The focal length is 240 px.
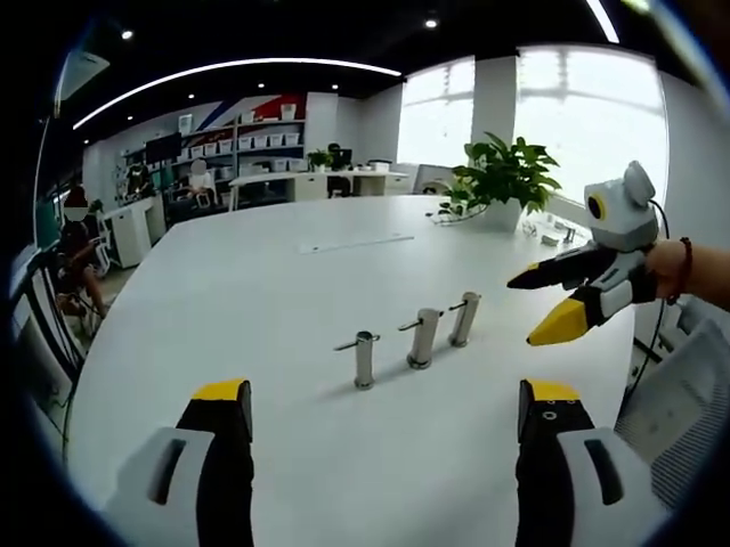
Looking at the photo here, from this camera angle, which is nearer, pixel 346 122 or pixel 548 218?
pixel 548 218

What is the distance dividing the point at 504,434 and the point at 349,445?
0.453 ft

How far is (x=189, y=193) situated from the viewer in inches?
124.19

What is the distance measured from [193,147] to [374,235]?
213.19 inches

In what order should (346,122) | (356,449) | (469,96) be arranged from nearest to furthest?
(356,449) → (469,96) → (346,122)

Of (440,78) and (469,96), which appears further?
(440,78)

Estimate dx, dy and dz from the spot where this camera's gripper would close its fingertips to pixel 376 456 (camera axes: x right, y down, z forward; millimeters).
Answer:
(-5, 82, 36)

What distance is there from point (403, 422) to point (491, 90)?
3.394 m

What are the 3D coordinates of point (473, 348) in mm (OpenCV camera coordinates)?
(115, 86, 269)

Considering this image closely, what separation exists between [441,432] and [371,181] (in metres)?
3.679

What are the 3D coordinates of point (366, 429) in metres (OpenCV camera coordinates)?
(-0.010, 0.128, 0.175)

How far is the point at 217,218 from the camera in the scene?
775mm

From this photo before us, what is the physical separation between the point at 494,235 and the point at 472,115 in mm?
2739

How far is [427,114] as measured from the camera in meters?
3.372

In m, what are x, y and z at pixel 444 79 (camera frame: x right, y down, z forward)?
(1.052, -3.205, 2.813)

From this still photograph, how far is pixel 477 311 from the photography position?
0.340 m

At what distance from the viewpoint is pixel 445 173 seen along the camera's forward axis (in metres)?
2.123

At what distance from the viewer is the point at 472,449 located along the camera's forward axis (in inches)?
6.06

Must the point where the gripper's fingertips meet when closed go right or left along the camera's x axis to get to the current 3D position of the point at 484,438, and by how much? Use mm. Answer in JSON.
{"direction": "right", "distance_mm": 89}

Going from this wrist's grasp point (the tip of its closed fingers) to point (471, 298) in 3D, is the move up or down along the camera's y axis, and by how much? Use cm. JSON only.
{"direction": "up", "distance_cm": 3.6}

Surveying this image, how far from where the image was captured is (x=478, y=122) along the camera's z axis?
7.935 ft

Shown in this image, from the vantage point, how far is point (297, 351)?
0.251m

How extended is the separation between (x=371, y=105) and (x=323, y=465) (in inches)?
246.07

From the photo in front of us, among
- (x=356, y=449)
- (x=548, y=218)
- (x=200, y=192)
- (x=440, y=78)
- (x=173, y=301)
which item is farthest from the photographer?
(x=200, y=192)

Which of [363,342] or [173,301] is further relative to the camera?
[173,301]

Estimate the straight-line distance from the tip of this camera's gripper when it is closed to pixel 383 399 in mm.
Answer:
105

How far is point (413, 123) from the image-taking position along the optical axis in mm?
3709
